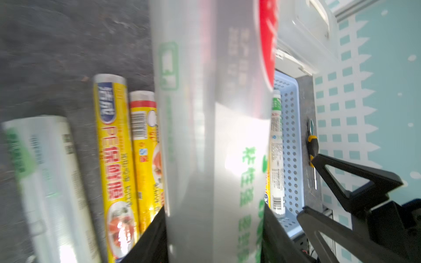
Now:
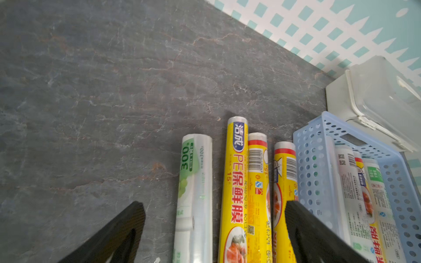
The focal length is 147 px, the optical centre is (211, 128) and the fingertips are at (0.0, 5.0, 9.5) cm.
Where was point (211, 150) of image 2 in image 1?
[61, 133]
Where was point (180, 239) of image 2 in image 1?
[35, 243]
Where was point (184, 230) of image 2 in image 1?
[36, 234]
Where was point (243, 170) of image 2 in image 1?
[118, 144]
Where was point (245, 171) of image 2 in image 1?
[122, 143]
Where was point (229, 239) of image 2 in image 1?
[109, 215]
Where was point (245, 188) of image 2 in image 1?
[124, 161]
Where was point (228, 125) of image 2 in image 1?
[93, 88]
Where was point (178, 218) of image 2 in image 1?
[27, 224]
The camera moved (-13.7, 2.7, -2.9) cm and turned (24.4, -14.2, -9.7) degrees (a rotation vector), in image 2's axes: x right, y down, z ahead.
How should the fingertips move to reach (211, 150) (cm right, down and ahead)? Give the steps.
Same point in image 1: (61, 133)
Lens distortion: small
Corrected for the turn = (61, 133) rotated by (-24.4, 14.2, 9.7) degrees = (111, 172)
Parallax in x = 111 - 211 = -100 px
Pixels from centre = 111 - 211 = -100 px
Depth = (focal length × move right - pixels from centre × move ahead) / parallax = (147 × (-13.7) - (-100) × (-2.9)) / (-100) = (-2013.9 - 290) / (-100) = -2303.9 / (-100) = 23.0 cm
Right of the camera ≈ -0.1 cm
Down from the camera ≈ 3.3 cm
Offset = (right, down, depth) - fingertips = (-0.1, 3.3, 23.0) - (0.0, 5.0, 9.5) = (-0.1, -1.7, 13.5) cm
Between the fingers? no
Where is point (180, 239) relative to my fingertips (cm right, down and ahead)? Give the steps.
Same point in image 1: (35, 243)
Lens distortion: small
Corrected for the turn = (35, 243) rotated by (-24.4, 14.2, 9.7) degrees = (31, 290)
Parallax in x = 31 - 180 = -149 px
Pixels from centre = 31 - 211 = -180 px
Depth = (focal length × move right - pixels from centre × move ahead) / parallax = (147 × (-13.7) - (-180) × (-2.9)) / (-149) = (-2013.9 - 522) / (-149) = -2535.9 / (-149) = 17.0 cm
Right of the camera ≈ -3.7 cm
Down from the camera ≈ 12.1 cm
Offset = (right, down, depth) - fingertips = (-3.7, 12.1, 17.0) - (0.0, 5.0, 9.5) = (-3.7, 7.1, 7.5) cm
Between the fingers? no
